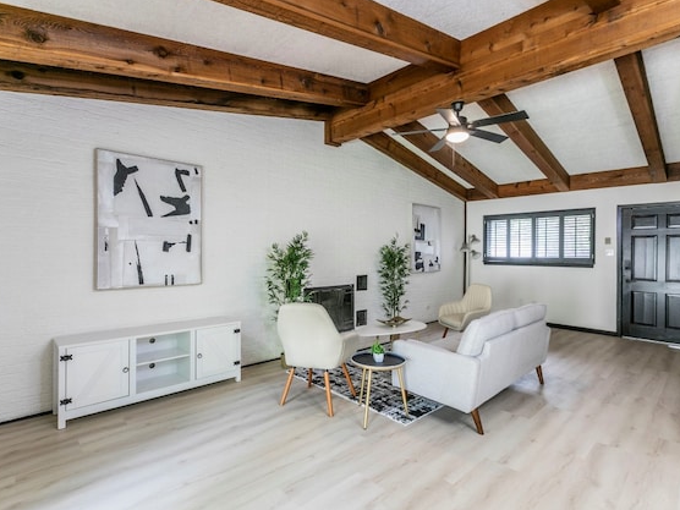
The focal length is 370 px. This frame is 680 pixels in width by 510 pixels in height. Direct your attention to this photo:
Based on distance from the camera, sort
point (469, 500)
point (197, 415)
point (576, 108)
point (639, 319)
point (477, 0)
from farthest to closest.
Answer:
point (639, 319) > point (576, 108) > point (197, 415) > point (477, 0) > point (469, 500)

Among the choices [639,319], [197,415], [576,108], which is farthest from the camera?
[639,319]

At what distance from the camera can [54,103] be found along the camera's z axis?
3248mm

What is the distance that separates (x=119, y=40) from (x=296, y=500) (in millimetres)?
3384

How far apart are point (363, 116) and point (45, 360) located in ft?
13.5

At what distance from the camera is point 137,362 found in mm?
3406

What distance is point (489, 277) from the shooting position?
789 cm

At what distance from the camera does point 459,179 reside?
771 cm

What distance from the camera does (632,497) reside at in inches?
87.9

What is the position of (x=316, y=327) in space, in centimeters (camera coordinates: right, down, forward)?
(-21, 64, 333)

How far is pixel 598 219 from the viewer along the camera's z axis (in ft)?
20.9

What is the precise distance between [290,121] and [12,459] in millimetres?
4353

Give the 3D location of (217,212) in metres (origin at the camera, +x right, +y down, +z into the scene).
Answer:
(-1.44, -0.50, 4.35)

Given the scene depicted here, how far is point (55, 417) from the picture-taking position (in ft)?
10.4

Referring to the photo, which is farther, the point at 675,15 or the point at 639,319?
the point at 639,319

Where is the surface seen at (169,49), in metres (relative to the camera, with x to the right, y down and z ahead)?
(-1.38, -1.66, 2.99)

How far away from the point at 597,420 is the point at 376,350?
1964mm

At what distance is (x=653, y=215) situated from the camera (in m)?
5.90

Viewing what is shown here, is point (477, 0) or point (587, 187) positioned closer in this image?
point (477, 0)

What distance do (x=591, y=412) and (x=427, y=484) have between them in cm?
198

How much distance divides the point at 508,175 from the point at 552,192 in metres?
0.83

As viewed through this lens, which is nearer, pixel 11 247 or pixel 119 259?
pixel 11 247

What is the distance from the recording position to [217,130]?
4.33m
